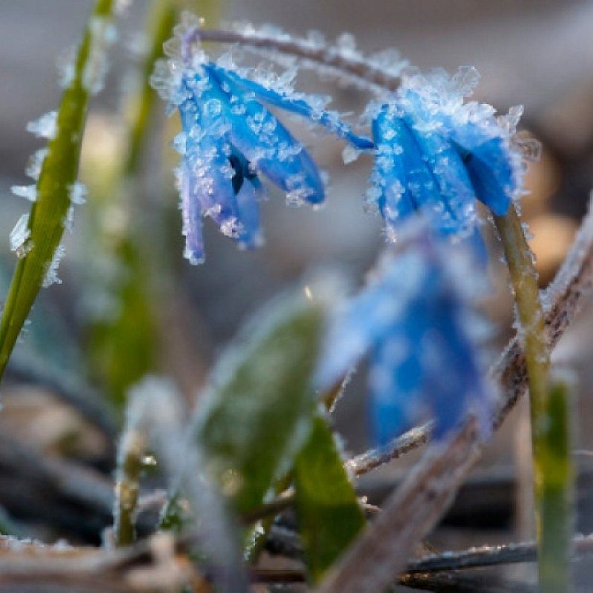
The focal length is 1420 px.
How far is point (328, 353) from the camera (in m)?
0.070
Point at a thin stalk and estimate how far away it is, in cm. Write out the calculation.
Location: (534, 370)
Edges: (515, 208), (560, 589)
Size in the image = √((560 - 515)² + (589 - 208)²) = 384 px
Actual size ≈ 2.2 cm
Depth = focal length · actual size / size in the image = 1420 · 2.2 / 384 = 8.1 cm
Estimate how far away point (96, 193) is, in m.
0.151
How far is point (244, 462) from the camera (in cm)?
7.5
